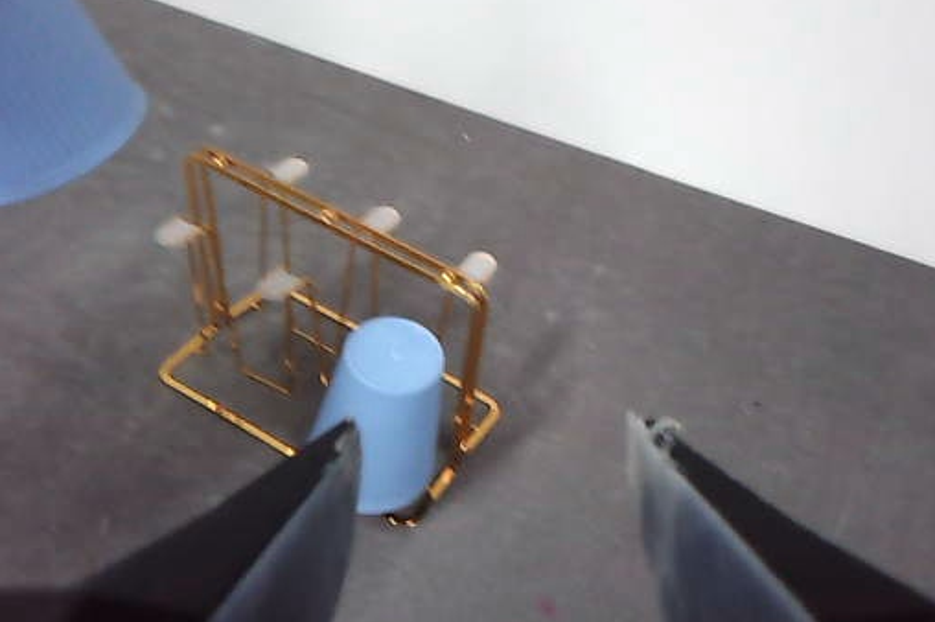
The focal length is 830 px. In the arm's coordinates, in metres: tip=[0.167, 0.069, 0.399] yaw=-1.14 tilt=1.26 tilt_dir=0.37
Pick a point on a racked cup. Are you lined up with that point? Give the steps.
Racked cup: pixel (383, 414)
Where the gripper would land, going straight down: below the picture
Error right in the picture ≈ -0.025 m
Error up in the picture ≈ 0.223 m
Picture right, in the arm's axes = (cos(yaw), sin(yaw)) = (cos(-1.14), sin(-1.14)) = (0.418, -0.909)
Picture up, in the arm's axes = (-sin(yaw), cos(yaw)) = (0.909, 0.418)
Move = error right × picture right + error up × picture up = -0.025 × (0.418, -0.909) + 0.223 × (0.909, 0.418) = (0.192, 0.116) m
New position = tip + move = (0.167, 0.069) + (0.192, 0.116) = (0.359, 0.185) m
Distance to move = √(0.192² + 0.116²) = 0.224 m
Lined up (within 0.02 m)? 0.224 ≥ 0.02, so no
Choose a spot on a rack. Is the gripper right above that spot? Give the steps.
Rack: pixel (334, 223)
Where the gripper would land, going straight down: below the picture
Error right in the picture ≈ -0.073 m
Error up in the picture ≈ 0.335 m
Picture right, in the arm's axes = (cos(yaw), sin(yaw)) = (cos(-1.14), sin(-1.14)) = (0.418, -0.909)
Picture up, in the arm's axes = (-sin(yaw), cos(yaw)) = (0.909, 0.418)
Move = error right × picture right + error up × picture up = -0.073 × (0.418, -0.909) + 0.335 × (0.909, 0.418) = (0.274, 0.206) m
New position = tip + move = (0.167, 0.069) + (0.274, 0.206) = (0.441, 0.275) m
Distance to move = √(0.274² + 0.206²) = 0.343 m
Lined up (within 0.02 m)? 0.343 ≥ 0.02, so no
